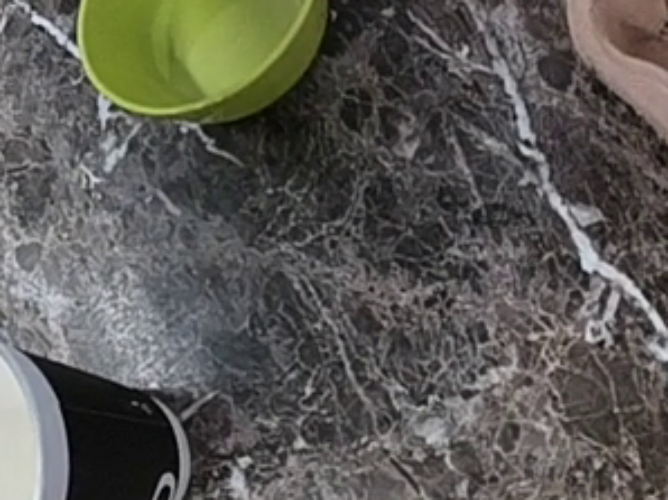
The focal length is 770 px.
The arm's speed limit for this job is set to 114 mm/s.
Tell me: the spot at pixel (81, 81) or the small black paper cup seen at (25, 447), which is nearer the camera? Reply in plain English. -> Should be the small black paper cup seen at (25, 447).
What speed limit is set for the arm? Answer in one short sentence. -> The arm's speed limit is 114 mm/s.
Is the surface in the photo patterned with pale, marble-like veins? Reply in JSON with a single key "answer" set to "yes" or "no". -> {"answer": "yes"}
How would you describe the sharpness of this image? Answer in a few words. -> Slightly soft and blurry.
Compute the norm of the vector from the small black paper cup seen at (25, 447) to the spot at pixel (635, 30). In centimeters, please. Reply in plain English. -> Straight line: 25.1 centimeters.
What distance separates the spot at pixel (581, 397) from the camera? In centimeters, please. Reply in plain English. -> About 26.1 centimeters.
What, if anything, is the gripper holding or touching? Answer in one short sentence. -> No gripper can be seen holding or touching anything in the photo.
